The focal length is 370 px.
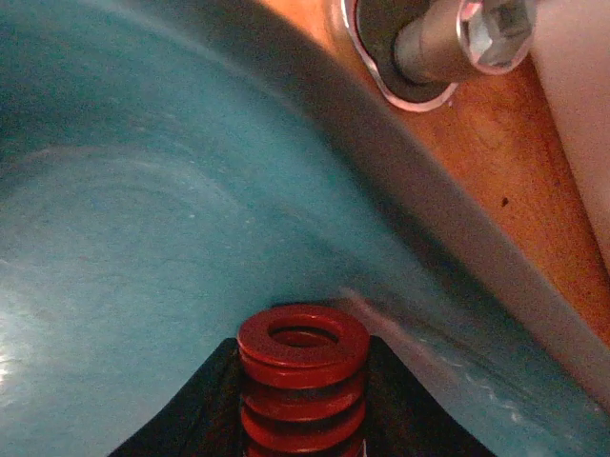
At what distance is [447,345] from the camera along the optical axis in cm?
11.7

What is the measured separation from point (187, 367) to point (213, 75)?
72 millimetres

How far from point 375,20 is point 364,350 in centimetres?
7.2

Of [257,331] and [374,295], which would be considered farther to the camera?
[374,295]

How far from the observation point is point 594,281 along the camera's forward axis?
133mm

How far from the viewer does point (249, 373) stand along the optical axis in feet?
0.255

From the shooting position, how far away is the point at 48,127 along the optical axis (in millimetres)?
76

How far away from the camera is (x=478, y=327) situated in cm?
11.8

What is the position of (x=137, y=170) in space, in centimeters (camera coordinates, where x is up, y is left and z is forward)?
(1.2, 3.7, 8.2)

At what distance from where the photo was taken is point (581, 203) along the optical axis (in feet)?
0.405

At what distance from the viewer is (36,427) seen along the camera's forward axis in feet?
0.291

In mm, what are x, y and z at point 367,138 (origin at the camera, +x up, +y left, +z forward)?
(23, -17, 96)

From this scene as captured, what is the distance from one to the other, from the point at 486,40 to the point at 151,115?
0.068 meters

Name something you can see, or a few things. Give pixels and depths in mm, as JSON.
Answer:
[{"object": "large red spring", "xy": [303, 367], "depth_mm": 74}]

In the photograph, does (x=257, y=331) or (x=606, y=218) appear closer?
(x=257, y=331)

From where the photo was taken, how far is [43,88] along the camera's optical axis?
0.242 ft

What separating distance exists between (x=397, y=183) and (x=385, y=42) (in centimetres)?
3.6
